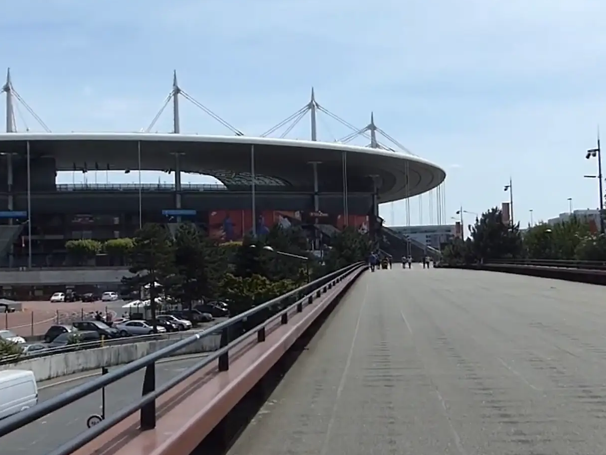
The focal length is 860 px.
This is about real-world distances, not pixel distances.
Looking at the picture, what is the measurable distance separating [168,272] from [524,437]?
6032cm

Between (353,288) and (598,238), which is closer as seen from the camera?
(353,288)

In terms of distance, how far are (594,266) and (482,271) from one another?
699 inches

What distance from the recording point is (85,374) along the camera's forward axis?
1457 inches

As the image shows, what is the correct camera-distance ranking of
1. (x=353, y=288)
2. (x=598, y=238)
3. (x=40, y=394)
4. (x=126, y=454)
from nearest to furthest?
(x=126, y=454) → (x=40, y=394) → (x=353, y=288) → (x=598, y=238)

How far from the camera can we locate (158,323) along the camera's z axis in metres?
58.6

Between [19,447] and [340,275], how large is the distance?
114 ft

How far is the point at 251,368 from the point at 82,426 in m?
3.96

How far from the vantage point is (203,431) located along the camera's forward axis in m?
6.41

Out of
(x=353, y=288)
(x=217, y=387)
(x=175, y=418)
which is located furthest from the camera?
(x=353, y=288)

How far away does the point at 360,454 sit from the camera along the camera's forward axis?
7.09 meters

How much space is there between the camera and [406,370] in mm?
12248

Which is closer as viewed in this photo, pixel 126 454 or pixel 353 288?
pixel 126 454

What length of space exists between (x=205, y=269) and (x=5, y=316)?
16.8 metres

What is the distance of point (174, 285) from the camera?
6756 cm

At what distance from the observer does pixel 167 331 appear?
56.1m

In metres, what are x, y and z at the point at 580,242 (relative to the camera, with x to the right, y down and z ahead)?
(22.08, 1.22, 69.32)

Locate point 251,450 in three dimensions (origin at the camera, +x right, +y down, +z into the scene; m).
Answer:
(-0.45, 1.91, 7.34)

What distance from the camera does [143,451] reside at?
201 inches

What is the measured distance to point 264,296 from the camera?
5745 cm

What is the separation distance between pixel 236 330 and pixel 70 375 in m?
27.4

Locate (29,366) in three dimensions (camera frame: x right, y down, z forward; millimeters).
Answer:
(-10798, 5487, 33439)

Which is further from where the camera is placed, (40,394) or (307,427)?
(40,394)
